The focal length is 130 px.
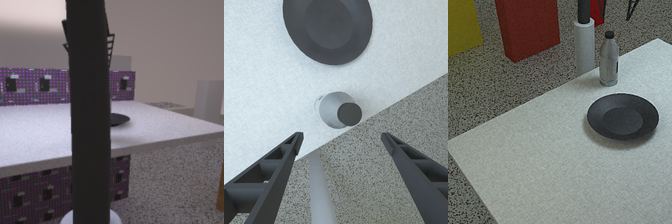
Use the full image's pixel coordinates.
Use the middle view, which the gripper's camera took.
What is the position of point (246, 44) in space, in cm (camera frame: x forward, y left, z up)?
(28.8, 20.4, 15.3)

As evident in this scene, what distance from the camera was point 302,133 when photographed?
4.62 inches

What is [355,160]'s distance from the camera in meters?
1.306

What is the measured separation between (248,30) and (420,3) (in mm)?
483

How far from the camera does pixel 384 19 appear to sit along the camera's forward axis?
36.0cm

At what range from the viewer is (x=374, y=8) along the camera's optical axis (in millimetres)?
350

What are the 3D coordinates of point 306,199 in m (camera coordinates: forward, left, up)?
(1.222, 0.288, -0.843)

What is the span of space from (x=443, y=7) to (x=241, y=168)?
0.748 metres

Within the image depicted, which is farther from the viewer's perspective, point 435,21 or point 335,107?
point 435,21

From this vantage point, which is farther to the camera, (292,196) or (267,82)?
(292,196)

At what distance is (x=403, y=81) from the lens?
15.58 inches

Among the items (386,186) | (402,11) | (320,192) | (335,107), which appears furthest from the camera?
(386,186)

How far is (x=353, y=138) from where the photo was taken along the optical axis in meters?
1.276

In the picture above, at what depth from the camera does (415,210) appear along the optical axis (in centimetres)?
157.8

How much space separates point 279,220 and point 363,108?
1440 millimetres

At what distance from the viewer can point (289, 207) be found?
119.1 centimetres

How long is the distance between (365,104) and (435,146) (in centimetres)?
168.4
